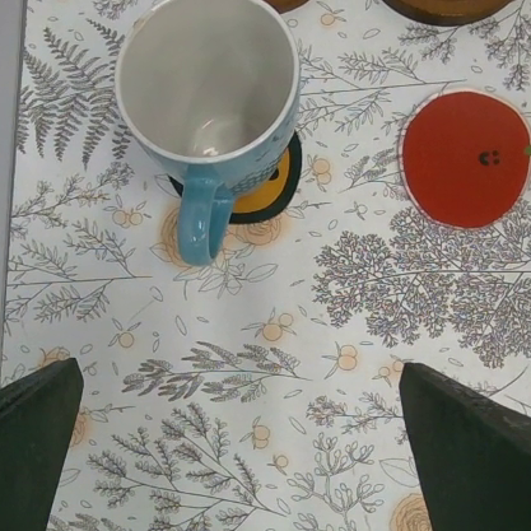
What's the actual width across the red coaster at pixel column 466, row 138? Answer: 8.0 centimetres
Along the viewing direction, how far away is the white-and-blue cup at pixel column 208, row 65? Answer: 29.6 centimetres
